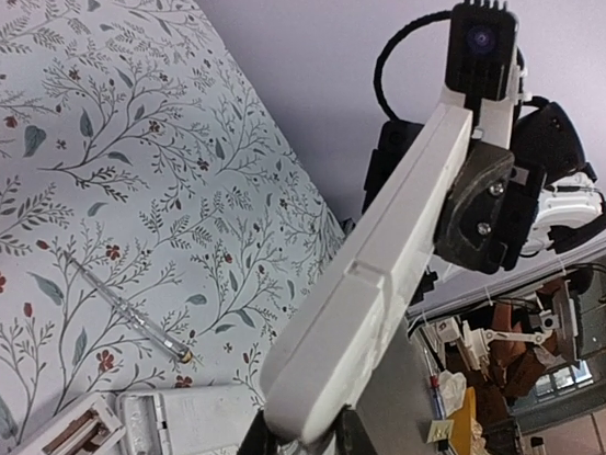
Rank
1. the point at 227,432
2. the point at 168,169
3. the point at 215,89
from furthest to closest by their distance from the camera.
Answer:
the point at 215,89, the point at 168,169, the point at 227,432

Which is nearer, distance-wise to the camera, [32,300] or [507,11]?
[507,11]

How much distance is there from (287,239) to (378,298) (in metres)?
0.44

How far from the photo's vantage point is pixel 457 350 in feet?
4.10

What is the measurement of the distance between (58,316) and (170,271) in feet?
0.39

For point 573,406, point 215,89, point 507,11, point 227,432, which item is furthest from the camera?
point 573,406

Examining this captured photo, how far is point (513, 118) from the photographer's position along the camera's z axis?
0.651ft

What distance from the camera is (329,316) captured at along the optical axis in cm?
7.8

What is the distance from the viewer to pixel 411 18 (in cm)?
56.1

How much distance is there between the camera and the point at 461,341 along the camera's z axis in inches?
49.05

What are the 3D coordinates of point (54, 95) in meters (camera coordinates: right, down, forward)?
(-0.221, -0.118, 0.269)

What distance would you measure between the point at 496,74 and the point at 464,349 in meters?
1.31

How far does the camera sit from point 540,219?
336 mm

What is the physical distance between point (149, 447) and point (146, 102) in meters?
0.34

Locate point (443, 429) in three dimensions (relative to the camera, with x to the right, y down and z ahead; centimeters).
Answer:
(31.8, 45.5, 72.2)

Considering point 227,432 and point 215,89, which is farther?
point 215,89

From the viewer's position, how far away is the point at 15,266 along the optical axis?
198mm

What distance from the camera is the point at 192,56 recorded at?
49.7 centimetres

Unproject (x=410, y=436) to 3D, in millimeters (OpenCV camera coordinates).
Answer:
(201, 392, 606)

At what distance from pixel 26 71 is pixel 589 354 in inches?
208.54

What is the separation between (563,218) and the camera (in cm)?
36.3

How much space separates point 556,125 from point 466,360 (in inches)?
50.01
